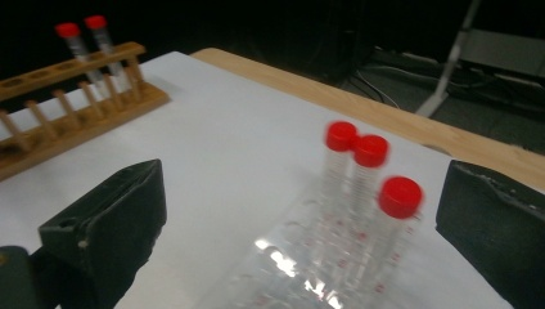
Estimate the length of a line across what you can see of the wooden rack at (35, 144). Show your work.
True span ≈ 10.3 cm
Endpoints: (51, 66), (85, 140)
Span in the image = √((85 - 51)² + (140 - 66)²) = 81 px
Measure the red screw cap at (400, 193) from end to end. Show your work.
True span ≈ 2.1 cm
Endpoints: (392, 216), (407, 178)
Span in the image = √((407 - 392)² + (216 - 178)²) = 41 px
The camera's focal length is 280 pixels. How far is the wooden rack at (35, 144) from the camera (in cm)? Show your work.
Distance from the camera = focal length · true span / span in the image = 280 · 10.3 / 81 = 35.6 cm
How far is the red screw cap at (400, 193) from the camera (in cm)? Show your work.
Distance from the camera = focal length · true span / span in the image = 280 · 2.1 / 41 = 14.3 cm
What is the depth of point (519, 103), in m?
1.484
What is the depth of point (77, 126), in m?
0.378
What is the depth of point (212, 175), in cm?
32.8
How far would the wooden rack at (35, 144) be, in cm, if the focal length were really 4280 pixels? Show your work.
Distance from the camera = focal length · true span / span in the image = 4280 · 10.3 / 81 = 544.2 cm
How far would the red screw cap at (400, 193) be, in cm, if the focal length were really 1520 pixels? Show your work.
Distance from the camera = focal length · true span / span in the image = 1520 · 2.1 / 41 = 77.9 cm
